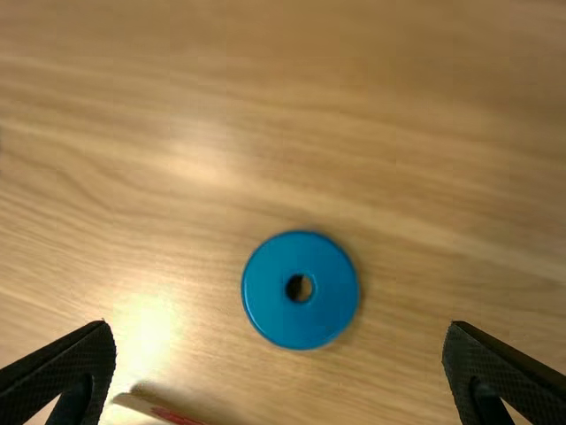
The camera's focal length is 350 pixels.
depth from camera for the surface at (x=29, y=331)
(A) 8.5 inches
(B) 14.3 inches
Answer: A
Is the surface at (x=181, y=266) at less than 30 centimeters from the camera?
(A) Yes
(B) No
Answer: A
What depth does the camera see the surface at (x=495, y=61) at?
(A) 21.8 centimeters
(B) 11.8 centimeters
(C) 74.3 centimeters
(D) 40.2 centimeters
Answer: A
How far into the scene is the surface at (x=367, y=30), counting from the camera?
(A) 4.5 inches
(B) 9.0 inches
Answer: B
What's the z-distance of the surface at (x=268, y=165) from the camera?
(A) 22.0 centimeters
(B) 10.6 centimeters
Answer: A
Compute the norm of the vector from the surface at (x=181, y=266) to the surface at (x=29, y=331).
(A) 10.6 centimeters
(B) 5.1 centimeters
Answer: A
